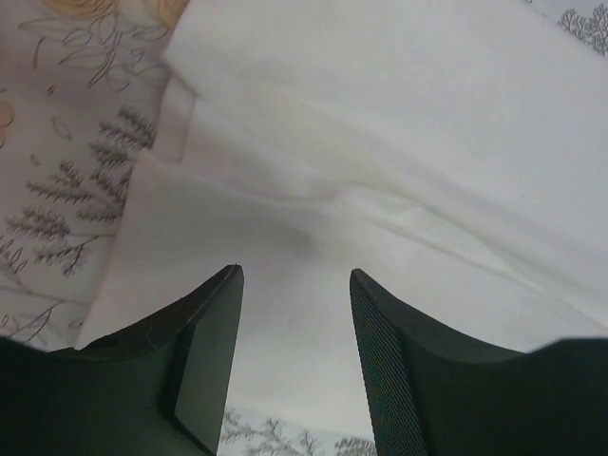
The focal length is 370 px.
What distance is the spot at (189,15) from the camera at? Use inches.
5.8

What's the spatial distance between the spot at (99,98) and the spot at (409,199)? Use inches.
5.7

Which has more distance from the camera: the spot at (409,199) or the spot at (99,98)?
spot at (409,199)

